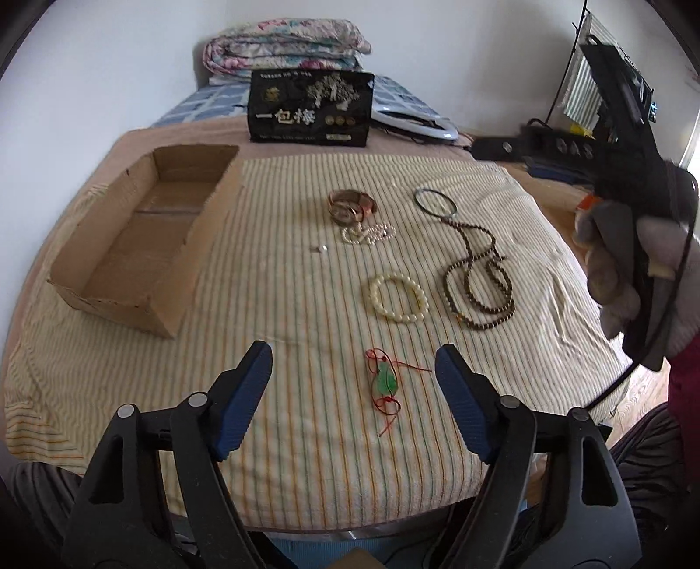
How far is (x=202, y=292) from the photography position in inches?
9.43

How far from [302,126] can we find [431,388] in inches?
18.58

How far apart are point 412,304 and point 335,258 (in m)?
0.094

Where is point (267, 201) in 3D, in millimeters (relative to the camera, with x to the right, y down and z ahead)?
(-112, -101, 338)

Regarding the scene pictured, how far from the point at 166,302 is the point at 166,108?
91.8 centimetres

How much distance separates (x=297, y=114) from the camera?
43.1cm

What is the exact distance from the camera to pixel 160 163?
313 millimetres

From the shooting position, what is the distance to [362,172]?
0.413 m

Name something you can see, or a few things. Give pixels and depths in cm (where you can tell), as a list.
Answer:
- dark bangle (436, 204)
- long brown bead necklace (479, 280)
- striped cloth (271, 307): 24.3 cm
- watch (351, 206): 33.7 cm
- cream bead bracelet (399, 298)
- small pearl strand (368, 233)

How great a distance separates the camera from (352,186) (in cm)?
38.3

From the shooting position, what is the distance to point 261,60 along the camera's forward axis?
0.834 meters

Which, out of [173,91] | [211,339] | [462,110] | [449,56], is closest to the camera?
[211,339]

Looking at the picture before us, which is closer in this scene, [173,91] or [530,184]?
[173,91]

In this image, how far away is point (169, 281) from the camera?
0.592 feet

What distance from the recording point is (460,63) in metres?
1.275

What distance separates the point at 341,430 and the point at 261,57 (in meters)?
1.298

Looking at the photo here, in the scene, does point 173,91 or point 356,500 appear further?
point 173,91

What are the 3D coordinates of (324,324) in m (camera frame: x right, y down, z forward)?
(-0.024, 0.042, 0.239)
